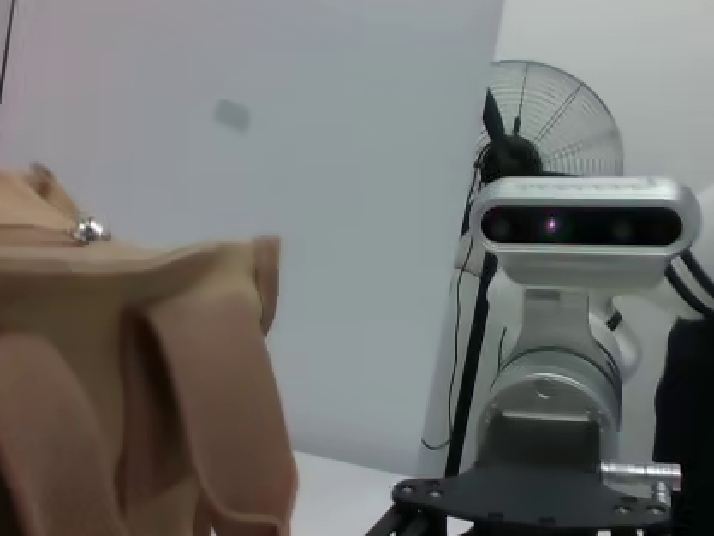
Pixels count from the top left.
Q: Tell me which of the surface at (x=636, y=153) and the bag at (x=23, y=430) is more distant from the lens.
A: surface at (x=636, y=153)
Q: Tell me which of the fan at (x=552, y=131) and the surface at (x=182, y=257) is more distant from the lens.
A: fan at (x=552, y=131)
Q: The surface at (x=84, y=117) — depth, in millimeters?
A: 913
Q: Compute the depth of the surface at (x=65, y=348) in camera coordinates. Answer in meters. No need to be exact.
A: 0.21
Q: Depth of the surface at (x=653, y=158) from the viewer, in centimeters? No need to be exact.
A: 198
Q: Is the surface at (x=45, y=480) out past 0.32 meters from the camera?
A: no
